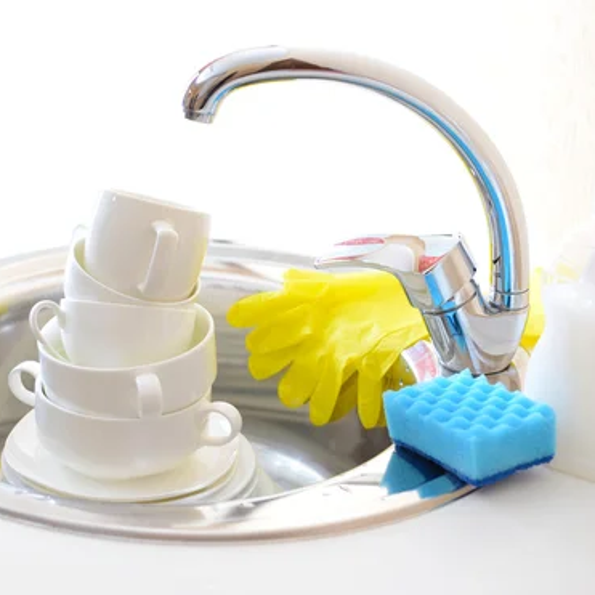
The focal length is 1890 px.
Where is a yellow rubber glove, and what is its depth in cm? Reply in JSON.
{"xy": [329, 339], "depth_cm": 128.2}
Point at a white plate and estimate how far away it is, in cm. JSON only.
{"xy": [111, 491], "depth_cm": 116.2}
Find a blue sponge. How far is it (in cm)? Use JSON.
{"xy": [472, 427], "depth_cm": 106.0}
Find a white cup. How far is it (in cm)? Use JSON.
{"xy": [130, 437], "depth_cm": 114.1}
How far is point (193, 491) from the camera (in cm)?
117.0
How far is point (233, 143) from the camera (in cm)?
173.7
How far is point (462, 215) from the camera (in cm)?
154.8
